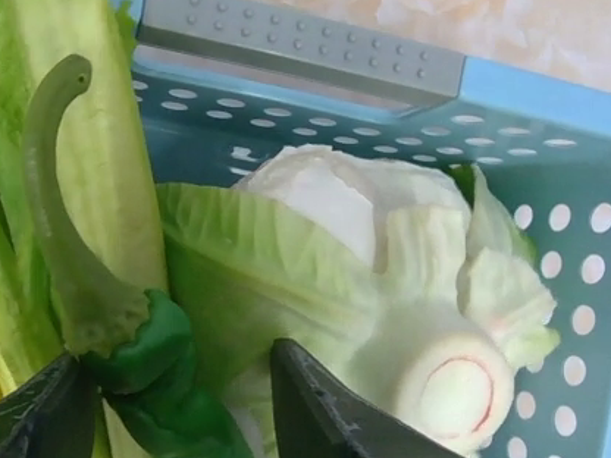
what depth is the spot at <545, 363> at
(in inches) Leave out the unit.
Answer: 8.0
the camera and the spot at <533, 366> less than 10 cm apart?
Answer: no
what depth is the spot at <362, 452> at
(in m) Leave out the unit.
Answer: 0.082
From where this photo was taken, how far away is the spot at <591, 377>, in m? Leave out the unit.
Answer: 0.189
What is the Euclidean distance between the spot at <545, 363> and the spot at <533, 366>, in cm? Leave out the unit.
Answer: 0.3
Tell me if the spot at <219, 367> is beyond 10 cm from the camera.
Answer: yes
